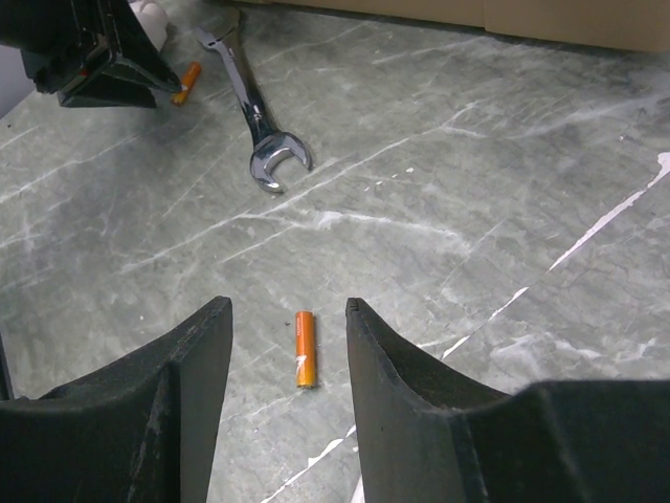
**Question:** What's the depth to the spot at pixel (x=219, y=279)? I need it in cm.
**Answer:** 30.5 cm.

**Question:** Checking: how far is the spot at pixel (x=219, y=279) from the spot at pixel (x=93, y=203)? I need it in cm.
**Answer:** 16.0 cm.

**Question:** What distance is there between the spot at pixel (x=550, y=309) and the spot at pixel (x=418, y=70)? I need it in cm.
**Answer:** 18.6 cm.

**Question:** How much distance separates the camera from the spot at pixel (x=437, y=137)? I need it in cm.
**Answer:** 29.6 cm.

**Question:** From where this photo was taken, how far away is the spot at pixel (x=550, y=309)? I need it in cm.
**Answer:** 23.5 cm.

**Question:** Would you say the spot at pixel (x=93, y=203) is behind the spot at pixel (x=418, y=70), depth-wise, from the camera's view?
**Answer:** Yes.

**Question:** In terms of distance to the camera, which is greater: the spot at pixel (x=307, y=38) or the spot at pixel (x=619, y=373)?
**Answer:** The spot at pixel (x=307, y=38).

